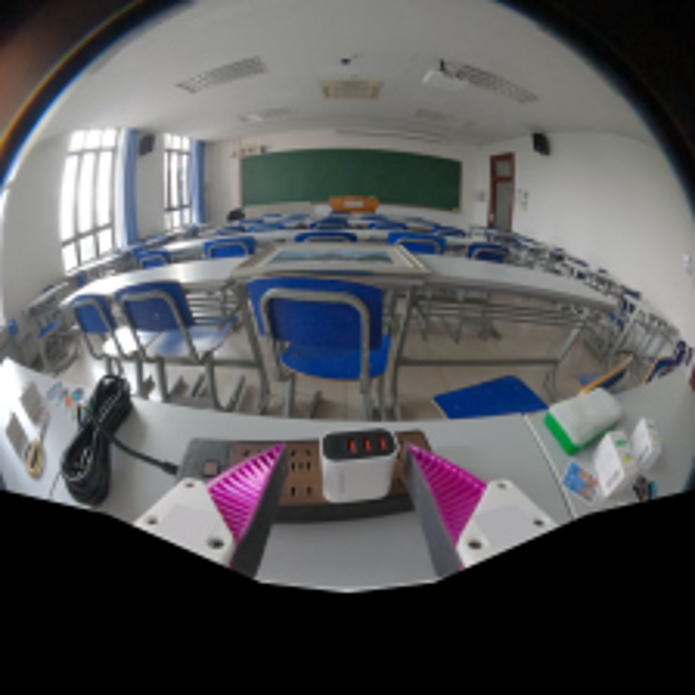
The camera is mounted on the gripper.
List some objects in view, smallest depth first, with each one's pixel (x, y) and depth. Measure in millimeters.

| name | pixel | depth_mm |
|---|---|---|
| brown power strip | [305, 476] | 198 |
| blue chair | [314, 327] | 746 |
| blue chair | [144, 305] | 785 |
| blue chair | [507, 395] | 821 |
| framed picture | [330, 259] | 956 |
| blue chair | [153, 259] | 1500 |
| blue chair | [491, 252] | 1625 |
| blue chair | [240, 246] | 1626 |
| blue chair | [417, 243] | 1636 |
| blue curtain | [197, 156] | 4549 |
| green chalkboard | [308, 175] | 5484 |

